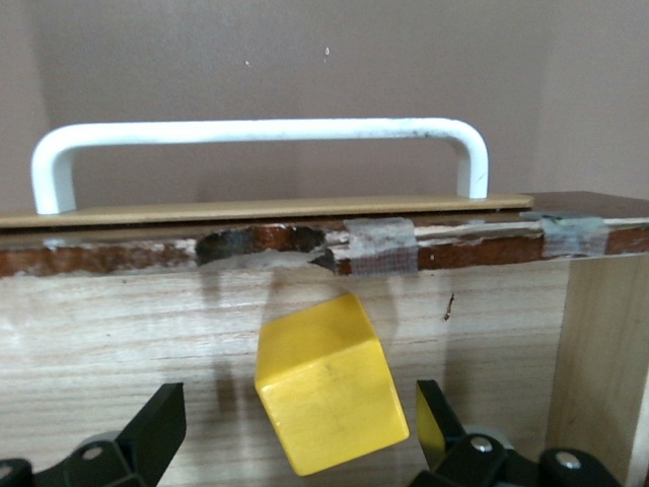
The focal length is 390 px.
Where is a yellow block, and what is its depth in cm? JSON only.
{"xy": [322, 379], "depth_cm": 14.3}
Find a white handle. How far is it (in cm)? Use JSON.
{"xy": [57, 147], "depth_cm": 13.2}
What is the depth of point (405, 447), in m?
0.219
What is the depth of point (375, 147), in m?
0.287
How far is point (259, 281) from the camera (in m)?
0.182
